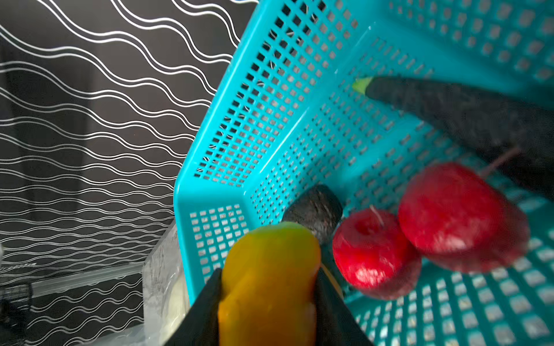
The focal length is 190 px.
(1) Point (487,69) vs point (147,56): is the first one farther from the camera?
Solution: No.
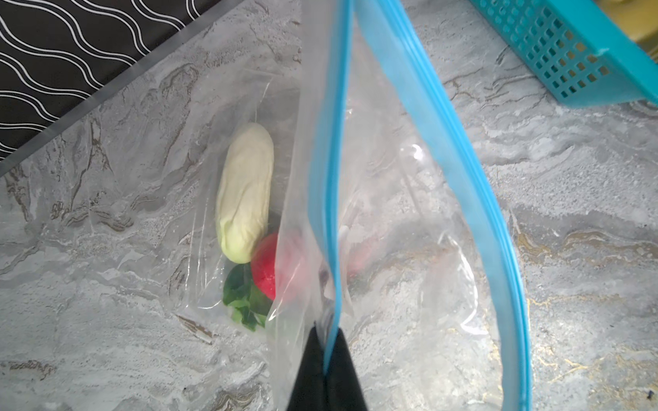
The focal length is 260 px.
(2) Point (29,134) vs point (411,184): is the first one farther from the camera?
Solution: Yes.
